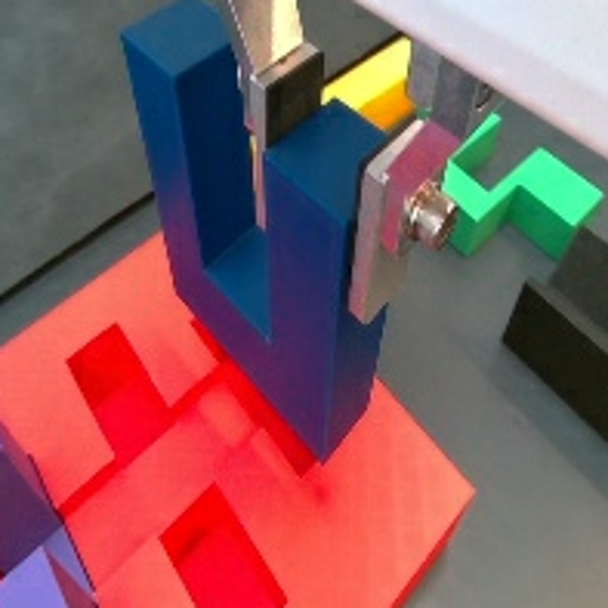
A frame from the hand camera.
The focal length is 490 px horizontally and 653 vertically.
**Question:** Work out which of point x=245, y=20 and point x=378, y=566 is closer to the camera.
**Answer:** point x=245, y=20

**Question:** Let me know the depth of point x=600, y=229. (Unit: cm)
**Answer:** 41.6 centimeters

**Question:** depth from camera for point x=285, y=26
(Unit: cm)
**Answer:** 14.0 centimeters

**Question:** I want the depth gap: how far behind point x=387, y=152 is point x=501, y=118, in cm?
**Answer:** 37.5 centimeters

**Question:** Any idea how far point x=600, y=229 is from point x=378, y=566, in cm?
**Answer:** 32.2 centimeters

**Question:** What's the distance to point x=124, y=279 from the camera position, in cm?
**Answer:** 31.2 centimeters

